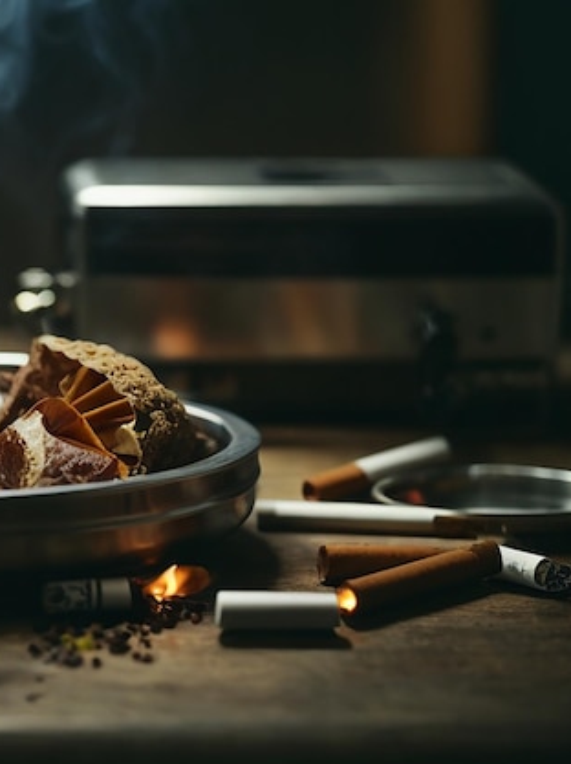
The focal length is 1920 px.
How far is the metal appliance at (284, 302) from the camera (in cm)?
80.3
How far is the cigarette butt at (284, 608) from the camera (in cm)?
53.9
